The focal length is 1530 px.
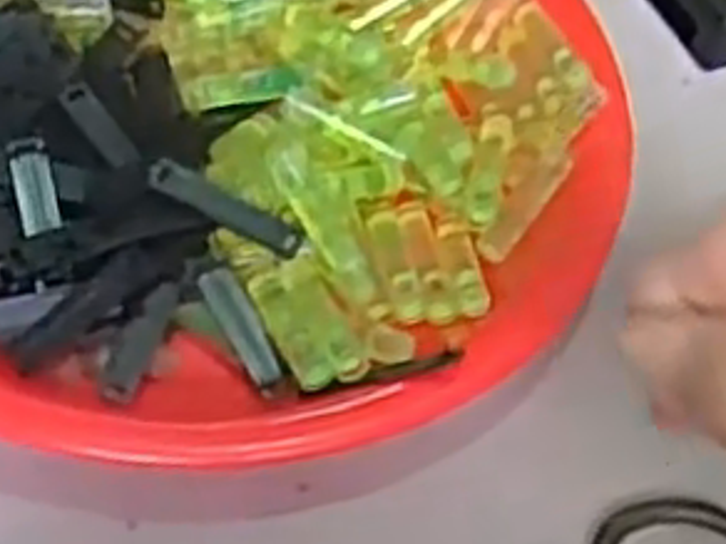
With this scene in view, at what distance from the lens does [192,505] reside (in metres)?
0.403

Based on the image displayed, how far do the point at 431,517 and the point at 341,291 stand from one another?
69mm

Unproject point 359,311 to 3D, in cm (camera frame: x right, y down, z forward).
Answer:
(-0.1, 1.1, 43.2)

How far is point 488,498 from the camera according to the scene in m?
0.410

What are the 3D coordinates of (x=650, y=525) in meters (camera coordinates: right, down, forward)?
(0.074, 0.066, 0.410)

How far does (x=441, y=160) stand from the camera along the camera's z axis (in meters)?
0.467

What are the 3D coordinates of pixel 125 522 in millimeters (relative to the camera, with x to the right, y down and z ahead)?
(-62, 66, 398)

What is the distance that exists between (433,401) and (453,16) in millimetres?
151

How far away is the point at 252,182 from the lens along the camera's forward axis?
44.7 cm

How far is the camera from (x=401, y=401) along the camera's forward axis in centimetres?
40.7

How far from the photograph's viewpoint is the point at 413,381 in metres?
0.411

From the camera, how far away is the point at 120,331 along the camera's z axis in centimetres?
41.4

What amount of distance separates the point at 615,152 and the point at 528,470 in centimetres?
10.6

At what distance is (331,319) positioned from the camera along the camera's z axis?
41.8 centimetres

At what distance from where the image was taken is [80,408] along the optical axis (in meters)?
0.405

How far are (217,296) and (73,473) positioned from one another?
6.5 cm
